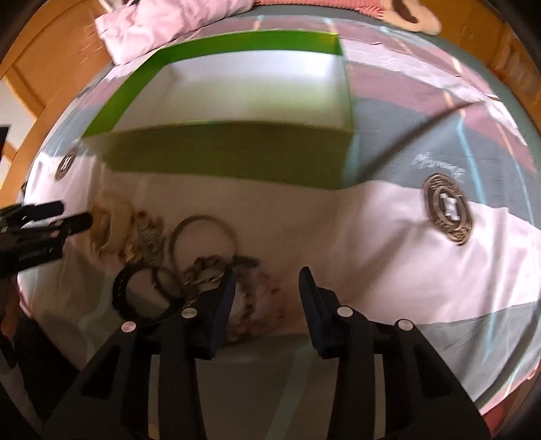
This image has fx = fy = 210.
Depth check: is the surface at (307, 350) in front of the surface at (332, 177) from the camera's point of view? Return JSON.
{"answer": true}
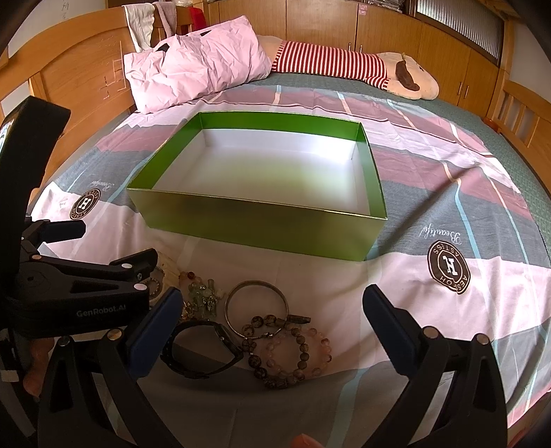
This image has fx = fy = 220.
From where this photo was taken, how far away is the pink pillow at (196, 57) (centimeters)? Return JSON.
{"answer_cm": 51.6}
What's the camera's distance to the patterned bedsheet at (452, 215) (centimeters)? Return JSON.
{"answer_cm": 27.0}
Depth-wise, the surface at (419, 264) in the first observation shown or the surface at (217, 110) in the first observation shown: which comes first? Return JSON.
{"answer": "surface at (419, 264) in the first observation shown"}
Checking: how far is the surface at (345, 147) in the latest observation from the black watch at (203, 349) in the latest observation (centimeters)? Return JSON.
{"answer_cm": 34.8}
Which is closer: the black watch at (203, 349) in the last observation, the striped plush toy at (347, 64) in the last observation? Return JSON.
{"answer": "black watch"}
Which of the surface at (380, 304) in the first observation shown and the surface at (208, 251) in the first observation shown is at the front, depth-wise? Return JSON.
{"answer": "surface at (380, 304) in the first observation shown"}
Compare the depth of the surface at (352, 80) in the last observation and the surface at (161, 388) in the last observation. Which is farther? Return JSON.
{"answer": "surface at (352, 80) in the last observation"}
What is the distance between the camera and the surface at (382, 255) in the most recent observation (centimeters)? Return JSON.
{"answer_cm": 23.0}
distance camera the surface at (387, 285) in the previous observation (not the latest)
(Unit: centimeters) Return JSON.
{"answer_cm": 14.0}
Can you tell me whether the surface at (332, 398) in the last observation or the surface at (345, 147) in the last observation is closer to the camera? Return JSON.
{"answer": "surface at (332, 398) in the last observation"}
